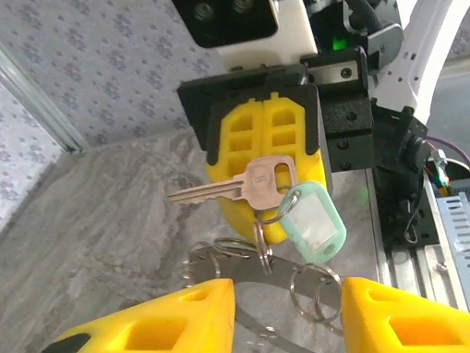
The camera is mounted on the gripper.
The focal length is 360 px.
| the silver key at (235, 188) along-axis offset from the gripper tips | 6 cm |
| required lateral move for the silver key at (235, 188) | Left |
